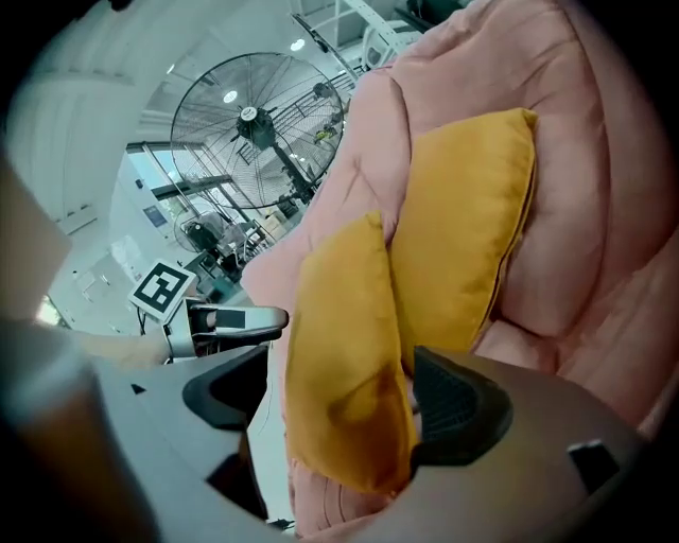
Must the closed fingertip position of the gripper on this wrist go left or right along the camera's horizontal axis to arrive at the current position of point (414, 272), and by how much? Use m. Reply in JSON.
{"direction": "right", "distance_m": 0.098}

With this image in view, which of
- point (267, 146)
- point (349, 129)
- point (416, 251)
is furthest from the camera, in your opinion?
point (267, 146)

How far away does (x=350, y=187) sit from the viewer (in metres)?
0.336

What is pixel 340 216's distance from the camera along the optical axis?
1.111ft

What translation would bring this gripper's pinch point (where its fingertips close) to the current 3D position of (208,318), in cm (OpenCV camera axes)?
(-12.1, -0.1, 2.7)

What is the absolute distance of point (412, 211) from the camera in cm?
18.8

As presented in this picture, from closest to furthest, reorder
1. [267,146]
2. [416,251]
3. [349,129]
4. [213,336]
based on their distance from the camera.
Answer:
[213,336] < [416,251] < [349,129] < [267,146]

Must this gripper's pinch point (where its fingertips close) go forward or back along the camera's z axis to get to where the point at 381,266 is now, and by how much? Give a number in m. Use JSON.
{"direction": "forward", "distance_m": 0.084}

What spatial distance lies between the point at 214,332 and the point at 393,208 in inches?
14.71

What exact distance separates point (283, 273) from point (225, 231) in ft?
10.783

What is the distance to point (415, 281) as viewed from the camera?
0.171 m

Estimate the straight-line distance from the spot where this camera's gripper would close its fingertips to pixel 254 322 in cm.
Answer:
8.3

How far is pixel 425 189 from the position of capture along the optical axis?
167 millimetres

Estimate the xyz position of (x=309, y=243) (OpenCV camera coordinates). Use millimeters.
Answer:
(-58, -53, 347)

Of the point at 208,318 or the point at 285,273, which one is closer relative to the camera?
the point at 208,318

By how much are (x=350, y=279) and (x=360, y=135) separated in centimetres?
34.0

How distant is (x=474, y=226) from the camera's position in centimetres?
12.4

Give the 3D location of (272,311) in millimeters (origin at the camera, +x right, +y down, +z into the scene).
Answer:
(-66, 45, 157)

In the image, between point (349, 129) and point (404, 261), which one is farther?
point (349, 129)

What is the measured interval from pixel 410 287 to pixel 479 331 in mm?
94

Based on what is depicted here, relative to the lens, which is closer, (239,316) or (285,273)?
(239,316)

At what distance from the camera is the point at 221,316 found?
0.444 feet

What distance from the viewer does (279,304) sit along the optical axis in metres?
0.369

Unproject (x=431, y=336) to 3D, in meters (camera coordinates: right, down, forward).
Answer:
(0.104, 0.075, 0.152)

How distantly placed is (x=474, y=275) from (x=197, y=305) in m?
0.278

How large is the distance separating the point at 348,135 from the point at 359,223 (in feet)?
0.870

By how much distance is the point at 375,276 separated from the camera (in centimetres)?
18.4
